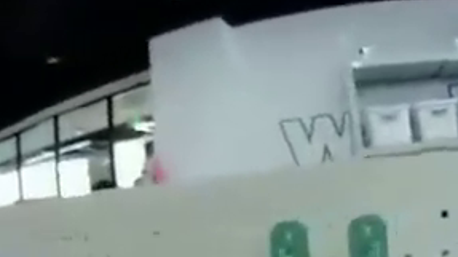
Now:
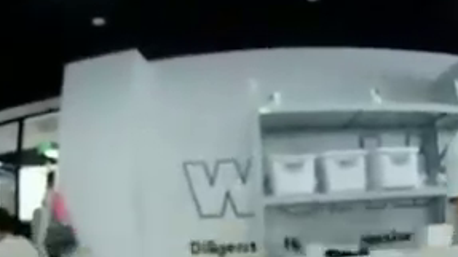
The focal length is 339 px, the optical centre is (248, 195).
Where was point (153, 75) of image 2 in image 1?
[241, 40]
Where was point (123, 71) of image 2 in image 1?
[210, 39]
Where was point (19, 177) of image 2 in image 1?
[114, 152]
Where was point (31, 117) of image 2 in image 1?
[119, 93]
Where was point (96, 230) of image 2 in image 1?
hidden
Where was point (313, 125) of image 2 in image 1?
[404, 76]
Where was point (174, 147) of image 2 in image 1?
[270, 107]
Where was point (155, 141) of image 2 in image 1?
[250, 103]
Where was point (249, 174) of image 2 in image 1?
[345, 128]
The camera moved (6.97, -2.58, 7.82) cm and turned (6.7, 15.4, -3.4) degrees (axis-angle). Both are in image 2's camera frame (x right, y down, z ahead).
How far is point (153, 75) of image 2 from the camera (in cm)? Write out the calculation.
Same point in image 1: (241, 40)
Lens distortion: too large to triangulate
Estimated depth ≈ 276.3 cm
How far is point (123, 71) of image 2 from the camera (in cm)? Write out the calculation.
Same point in image 1: (210, 39)
Lens distortion: too large to triangulate
Estimated depth ≈ 265.2 cm
